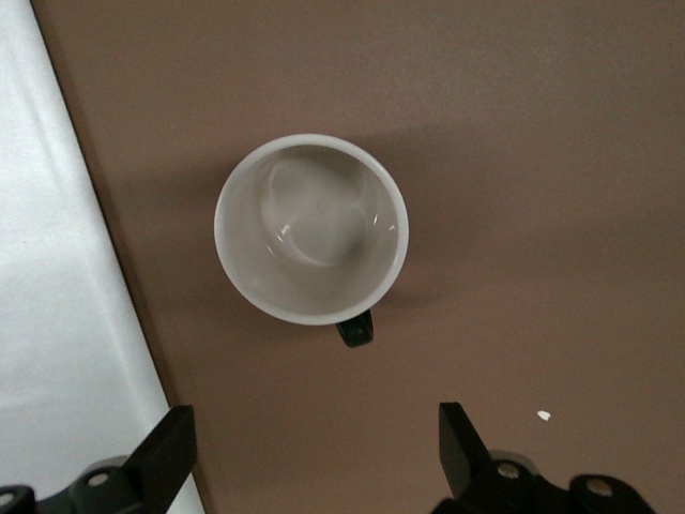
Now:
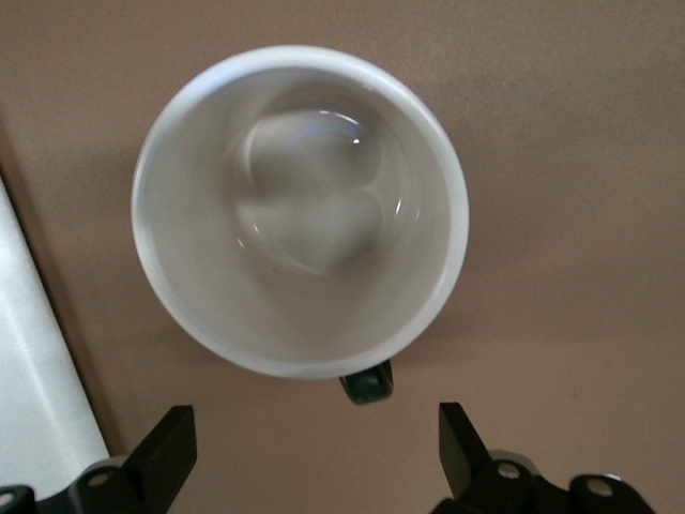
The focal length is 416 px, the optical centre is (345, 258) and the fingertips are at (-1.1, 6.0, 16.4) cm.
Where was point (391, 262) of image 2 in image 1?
[371, 255]
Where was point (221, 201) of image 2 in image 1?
[256, 219]
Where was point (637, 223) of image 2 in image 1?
[544, 224]
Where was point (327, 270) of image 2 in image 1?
[328, 262]
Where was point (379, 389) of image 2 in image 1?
[364, 336]
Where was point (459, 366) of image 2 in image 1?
[424, 327]
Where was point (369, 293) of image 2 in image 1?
[357, 276]
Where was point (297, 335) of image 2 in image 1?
[310, 302]
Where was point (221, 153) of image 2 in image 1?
[256, 186]
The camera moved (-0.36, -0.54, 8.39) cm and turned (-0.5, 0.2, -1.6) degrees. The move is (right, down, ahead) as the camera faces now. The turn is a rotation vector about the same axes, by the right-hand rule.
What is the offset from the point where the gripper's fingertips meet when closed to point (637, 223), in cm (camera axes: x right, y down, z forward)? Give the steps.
In image 1: (544, 224)
Lens distortion: small
With the camera's turn undone = (544, 224) rotated by (0.5, -0.2, 1.6) degrees = (543, 226)
Shift in x = 543 - 637 = -94 px
Pixels from centre = 543 - 345 = 198 px
Depth = (focal length * move right - pixels from centre * move ahead) / shift = (416 * (-0.36) - 198 * 8.39) / (-94) = (-149.76 - 1661.22) / (-94) = -1810.98 / (-94) = 19.3 cm
Right of the camera ≈ 13.7 cm
Down from the camera ≈ -1.7 cm
Offset = (right, down, depth) - fingertips = (13.7, -1.7, 19.3) - (-1.1, 6.0, 16.4) = (14.8, -7.7, 2.9) cm
Would closing now pinch that exact spot? no
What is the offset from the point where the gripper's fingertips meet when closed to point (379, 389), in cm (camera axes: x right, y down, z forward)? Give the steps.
In image 1: (364, 336)
Lens distortion: small
With the camera's turn undone = (364, 336) rotated by (0.5, -0.2, 1.6) degrees = (360, 333)
Shift in y = 333 - 389 = -56 px
Pixels from centre = 333 - 258 = 75 px
Depth = (focal length * move down - pixels from centre * move ahead) / shift = (416 * (-0.54) - 75 * 8.39) / (-56) = (-224.64 - 629.25) / (-56) = -853.89 / (-56) = 15.2 cm
Right of the camera = (x - centre x) * depth / focal length = (379 - 345) * 15.2 / 416 = 1.2 cm
Down from the camera = (y - centre y) * depth / focal length = (389 - 258) * 15.2 / 416 = 4.8 cm
Offset = (right, down, depth) - fingertips = (1.2, 4.8, 15.2) - (-1.1, 6.0, 16.4) = (2.3, -1.2, -1.2) cm
Would closing now pinch that exact spot? maybe
